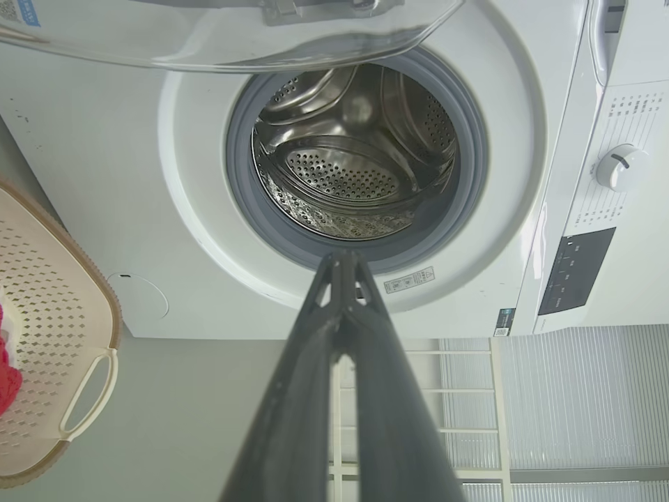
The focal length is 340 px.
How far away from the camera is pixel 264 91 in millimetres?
411

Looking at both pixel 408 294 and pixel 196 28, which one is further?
pixel 408 294

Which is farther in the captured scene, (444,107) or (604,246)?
(604,246)

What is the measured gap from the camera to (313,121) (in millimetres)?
791

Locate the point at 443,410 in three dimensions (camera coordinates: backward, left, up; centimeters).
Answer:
(-189.6, -60.4, -88.6)

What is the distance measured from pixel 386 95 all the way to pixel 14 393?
0.787m

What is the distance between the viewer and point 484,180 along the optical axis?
0.442 metres

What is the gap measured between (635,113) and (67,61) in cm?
66.9

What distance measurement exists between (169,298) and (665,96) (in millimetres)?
760

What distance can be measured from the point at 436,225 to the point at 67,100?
1.656 ft

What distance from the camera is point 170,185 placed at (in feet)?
1.548

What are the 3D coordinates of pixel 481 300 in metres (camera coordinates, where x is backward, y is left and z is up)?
(-0.541, -0.235, -0.080)

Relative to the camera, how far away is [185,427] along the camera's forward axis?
2.919 feet

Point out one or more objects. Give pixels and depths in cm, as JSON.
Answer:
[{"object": "bowl", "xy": [219, 34], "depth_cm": 37.4}]

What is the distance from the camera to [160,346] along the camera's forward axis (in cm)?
81.1

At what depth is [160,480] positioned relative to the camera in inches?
30.71

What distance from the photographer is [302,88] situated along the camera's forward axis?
73.7 centimetres

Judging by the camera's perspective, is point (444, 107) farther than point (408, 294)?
No
